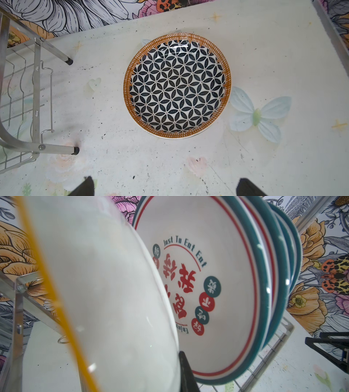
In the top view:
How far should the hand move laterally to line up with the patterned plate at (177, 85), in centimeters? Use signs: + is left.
-2.7

